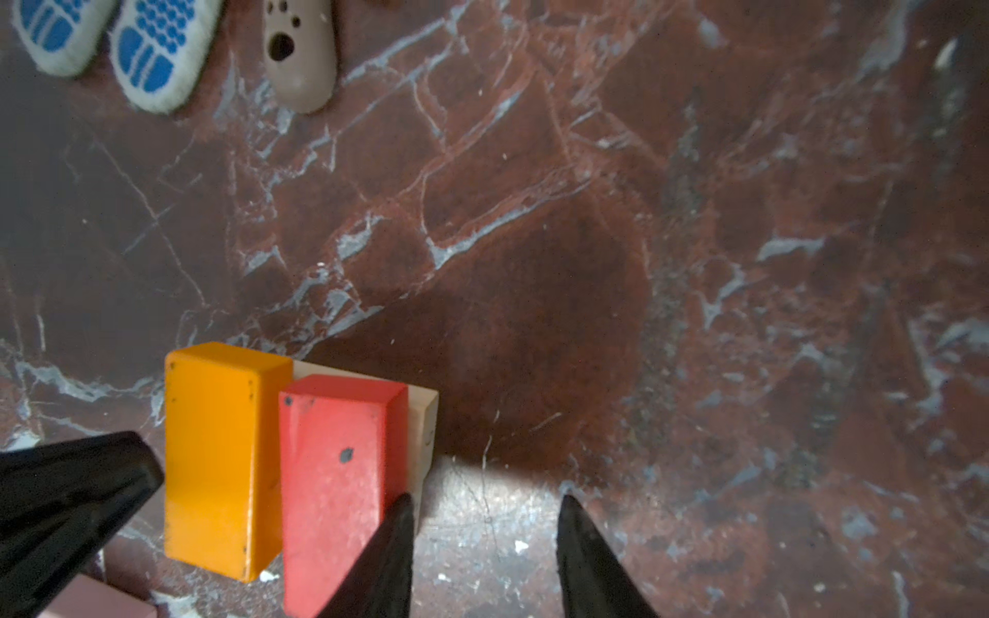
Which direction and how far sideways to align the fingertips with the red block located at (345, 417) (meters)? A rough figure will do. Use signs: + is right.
-0.03
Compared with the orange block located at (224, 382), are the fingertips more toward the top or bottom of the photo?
Bottom
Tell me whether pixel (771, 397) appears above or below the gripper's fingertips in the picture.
Above
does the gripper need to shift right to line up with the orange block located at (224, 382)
No
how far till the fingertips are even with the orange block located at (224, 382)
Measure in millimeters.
12
